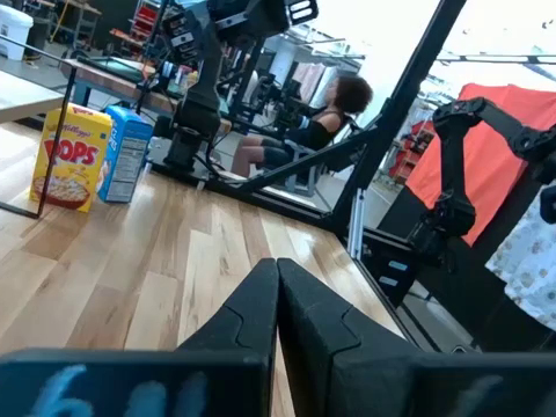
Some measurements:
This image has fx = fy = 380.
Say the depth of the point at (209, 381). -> 35 millimeters
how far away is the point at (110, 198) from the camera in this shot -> 515 millimeters
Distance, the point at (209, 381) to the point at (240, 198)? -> 742 millimeters
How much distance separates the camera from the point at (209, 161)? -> 751 millimeters
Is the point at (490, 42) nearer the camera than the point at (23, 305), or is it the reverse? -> the point at (23, 305)
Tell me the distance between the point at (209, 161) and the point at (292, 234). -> 223 millimeters
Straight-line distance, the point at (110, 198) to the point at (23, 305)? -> 242 millimeters
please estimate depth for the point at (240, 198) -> 772 millimeters
